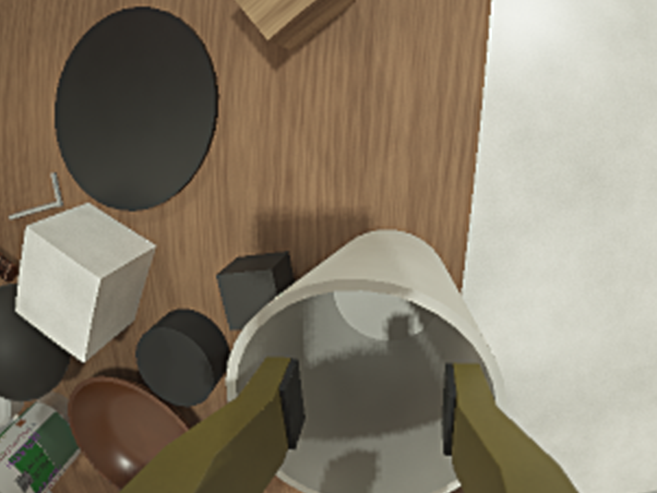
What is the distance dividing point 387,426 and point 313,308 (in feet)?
0.182

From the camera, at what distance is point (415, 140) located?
19.3 centimetres

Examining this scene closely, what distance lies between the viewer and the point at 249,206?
0.216 metres

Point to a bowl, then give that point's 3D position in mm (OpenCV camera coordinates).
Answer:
[121, 426], at (-139, 112, 271)

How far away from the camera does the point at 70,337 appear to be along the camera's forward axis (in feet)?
0.656

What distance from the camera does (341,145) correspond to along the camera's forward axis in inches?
7.87

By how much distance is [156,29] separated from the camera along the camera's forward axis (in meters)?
0.197

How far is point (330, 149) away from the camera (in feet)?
0.660

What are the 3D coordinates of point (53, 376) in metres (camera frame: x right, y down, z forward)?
(-0.154, 0.067, 0.224)

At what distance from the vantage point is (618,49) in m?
0.163

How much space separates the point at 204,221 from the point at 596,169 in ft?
0.600

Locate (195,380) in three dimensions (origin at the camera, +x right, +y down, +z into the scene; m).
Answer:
(-0.068, 0.065, 0.222)

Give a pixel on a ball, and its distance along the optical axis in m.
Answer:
(12,350), 0.203 m

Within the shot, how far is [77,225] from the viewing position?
211 millimetres

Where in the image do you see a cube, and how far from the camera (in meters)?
(81, 278), 0.189 meters

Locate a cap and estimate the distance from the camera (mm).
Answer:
[182,356], 220 mm

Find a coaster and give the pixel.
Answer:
[136,107]

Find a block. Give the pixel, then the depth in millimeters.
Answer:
(254,284), 197 millimeters

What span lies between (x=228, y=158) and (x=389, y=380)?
0.400 ft
